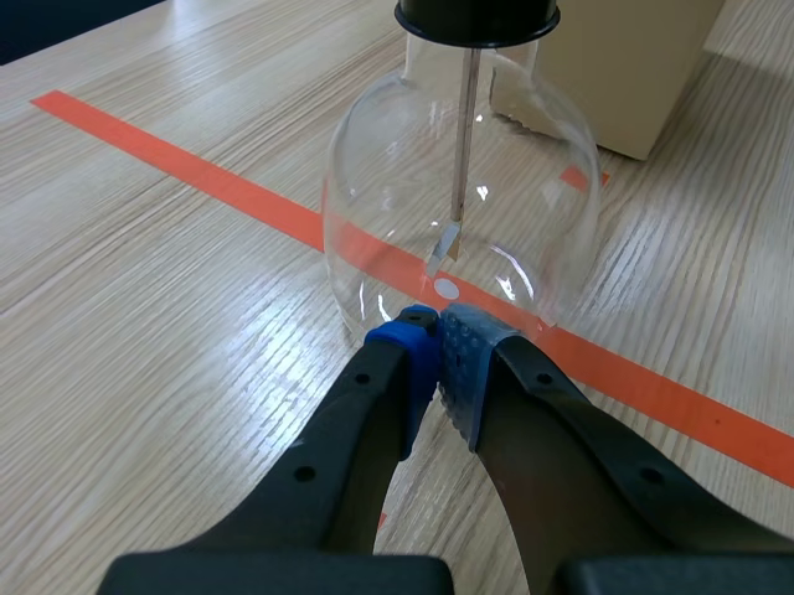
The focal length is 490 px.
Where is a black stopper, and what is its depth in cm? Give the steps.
Position in the image: (464, 24)
Endpoints: (401, 24), (556, 24)
Size in pixels = 556 − 401 = 155 px
Actual size ≈ 3.7 cm
Distance from the camera = focal length × actual size ÷ size in pixels = 490 × 3.7 ÷ 155 = 11.7 cm
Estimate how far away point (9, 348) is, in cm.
19.3
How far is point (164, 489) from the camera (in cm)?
16.0
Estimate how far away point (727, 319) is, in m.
0.205
